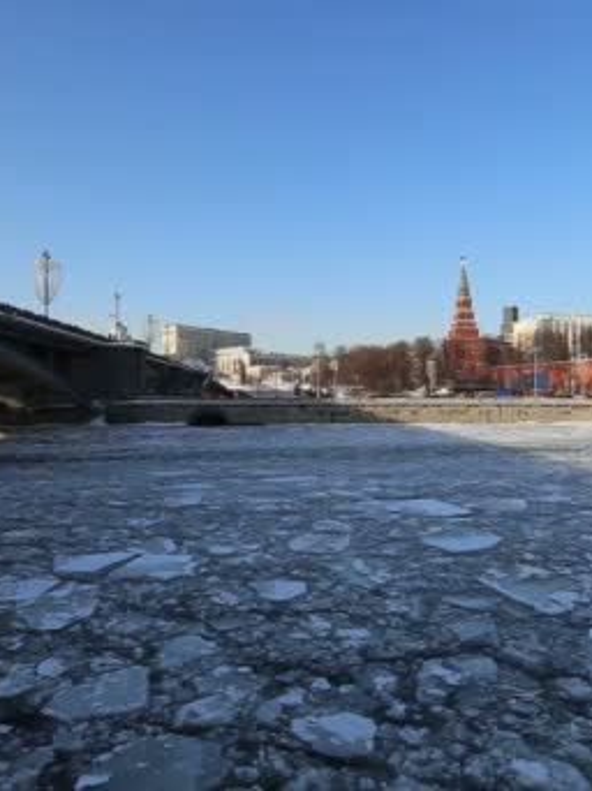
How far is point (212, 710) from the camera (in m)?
3.205
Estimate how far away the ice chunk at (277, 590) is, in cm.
516.8
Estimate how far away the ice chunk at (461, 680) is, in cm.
362.5
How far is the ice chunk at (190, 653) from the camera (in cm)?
397.3
